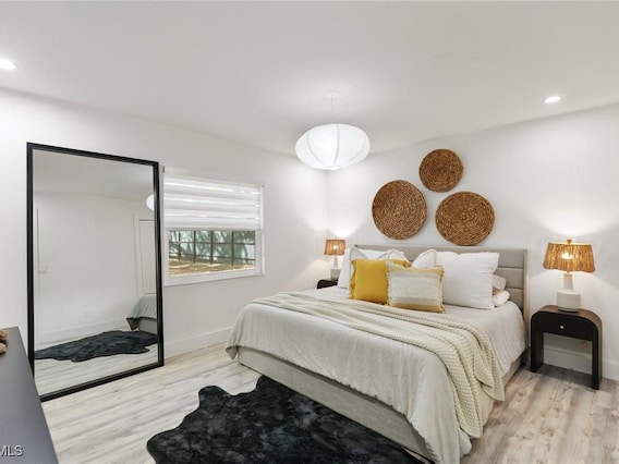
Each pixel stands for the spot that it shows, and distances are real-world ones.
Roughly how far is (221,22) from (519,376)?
3.66m

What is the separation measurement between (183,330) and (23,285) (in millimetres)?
1493

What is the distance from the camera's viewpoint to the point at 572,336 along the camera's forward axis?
2834mm

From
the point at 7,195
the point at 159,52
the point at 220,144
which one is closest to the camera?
the point at 159,52

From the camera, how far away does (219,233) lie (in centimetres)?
388

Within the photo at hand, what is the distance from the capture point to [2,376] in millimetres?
1204

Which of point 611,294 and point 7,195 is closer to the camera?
point 7,195

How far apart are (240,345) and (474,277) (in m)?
2.31

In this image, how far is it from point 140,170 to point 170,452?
2.44 metres

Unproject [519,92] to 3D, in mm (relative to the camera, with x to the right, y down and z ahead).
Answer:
(1681, -1127, 2661)

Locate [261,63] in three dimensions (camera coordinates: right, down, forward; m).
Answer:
(-0.33, -1.13, 2.14)

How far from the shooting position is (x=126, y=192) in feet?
9.87

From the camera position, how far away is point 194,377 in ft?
9.53

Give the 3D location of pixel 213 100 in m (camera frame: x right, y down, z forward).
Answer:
(-0.83, -1.12, 2.72)

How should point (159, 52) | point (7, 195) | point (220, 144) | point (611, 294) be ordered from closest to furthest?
1. point (159, 52)
2. point (7, 195)
3. point (611, 294)
4. point (220, 144)

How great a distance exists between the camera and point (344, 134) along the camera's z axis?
8.11ft

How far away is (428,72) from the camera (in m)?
2.31

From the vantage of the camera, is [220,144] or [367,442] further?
[220,144]

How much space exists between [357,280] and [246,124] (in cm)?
195

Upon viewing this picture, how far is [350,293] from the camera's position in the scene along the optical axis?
3.26 m

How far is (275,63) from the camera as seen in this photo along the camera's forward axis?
2140 mm

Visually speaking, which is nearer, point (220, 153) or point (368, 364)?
point (368, 364)

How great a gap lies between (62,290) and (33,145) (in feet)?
3.93
